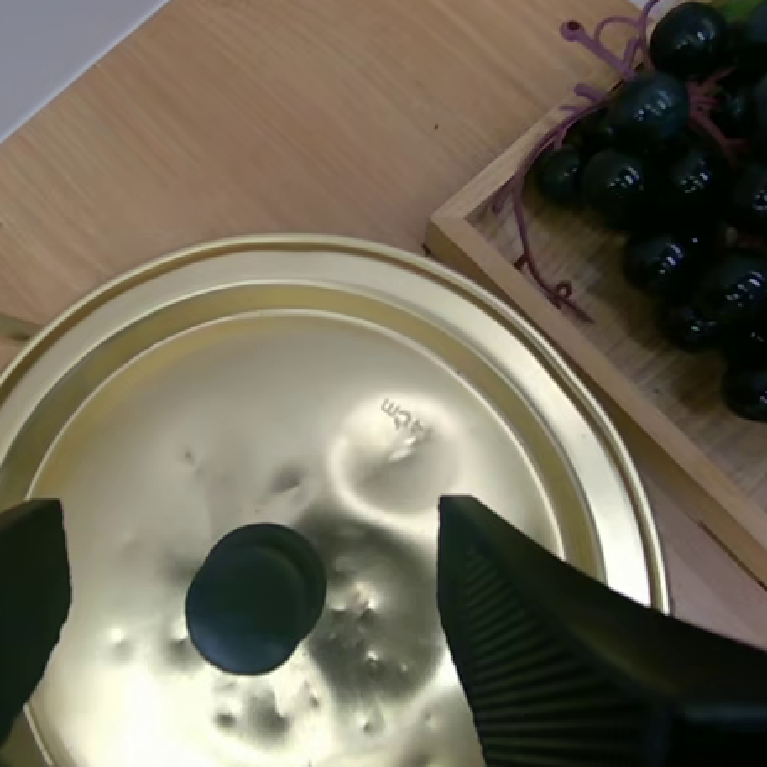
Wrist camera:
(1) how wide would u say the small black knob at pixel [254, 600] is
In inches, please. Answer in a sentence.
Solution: For the small black knob at pixel [254, 600], the width is 1.0 in.
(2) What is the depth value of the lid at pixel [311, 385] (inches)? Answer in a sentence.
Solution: The lid at pixel [311, 385] sits 6.3 in from the camera.
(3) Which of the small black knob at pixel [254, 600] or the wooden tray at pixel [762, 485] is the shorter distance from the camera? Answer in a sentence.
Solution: Between the small black knob at pixel [254, 600] and the wooden tray at pixel [762, 485], the lens is nearest to the small black knob.
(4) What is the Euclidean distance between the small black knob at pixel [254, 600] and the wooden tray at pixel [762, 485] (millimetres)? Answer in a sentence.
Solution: Measured point to point, the small black knob at pixel [254, 600] and the wooden tray at pixel [762, 485] are 172 mm apart.
